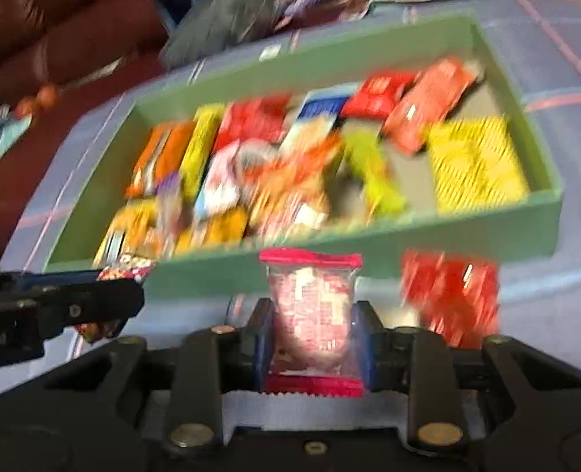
> Distance of the loose red packet seen at (x=451, y=295) from the lens? No need to be exact.
About 22 centimeters
> What is the direct line distance between the green box seen at (x=496, y=225) and the dark red sofa seen at (x=81, y=3)? No need to be exact.
About 139 centimeters
> how far between the spot at (x=72, y=28) and the loose red packet seen at (x=451, y=295)
No need to be exact.
About 139 centimeters
> Length of the straight line joining the spot at (x=400, y=142) and the spot at (x=212, y=302)? No need to be exact.
About 19 centimeters
> How far is the green box seen at (x=496, y=225) from me, looking through this camera? No need to be exact.
About 21 centimeters
> What distance is there between the spot at (x=197, y=117) and the spot at (x=320, y=426)? No need to be exact.
About 35 centimeters
> Is the dark red sofa seen at (x=81, y=3) located more distant from the camera compared to the spot at (x=320, y=426)? Return a boolean.
True
